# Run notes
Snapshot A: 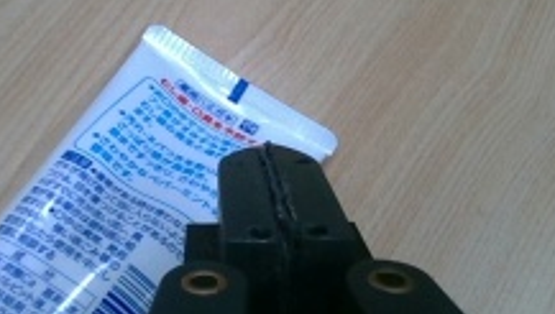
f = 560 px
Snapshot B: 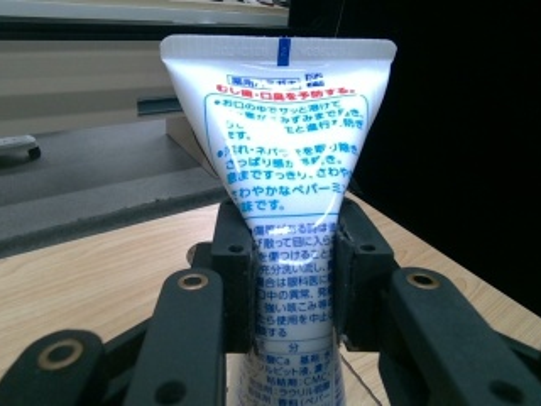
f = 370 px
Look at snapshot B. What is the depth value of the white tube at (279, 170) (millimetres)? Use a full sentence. The photo places the white tube at (279, 170) at a depth of 92 mm.
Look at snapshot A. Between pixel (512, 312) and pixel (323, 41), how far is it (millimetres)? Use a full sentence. The distance separating pixel (323, 41) and pixel (512, 312) is roughly 93 mm.
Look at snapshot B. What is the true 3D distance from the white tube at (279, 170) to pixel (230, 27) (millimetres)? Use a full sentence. A straight line from the white tube at (279, 170) to pixel (230, 27) would be 1470 mm long.
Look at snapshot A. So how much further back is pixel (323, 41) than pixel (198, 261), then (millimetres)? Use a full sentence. How much farther pixel (323, 41) is than pixel (198, 261) from the camera: 100 mm.
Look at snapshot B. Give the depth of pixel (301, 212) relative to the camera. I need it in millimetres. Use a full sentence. The distance from the camera to pixel (301, 212) comes out to 90 mm.
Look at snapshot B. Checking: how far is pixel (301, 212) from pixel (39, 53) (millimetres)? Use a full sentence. distance from pixel (301, 212) to pixel (39, 53) is roughly 1275 mm
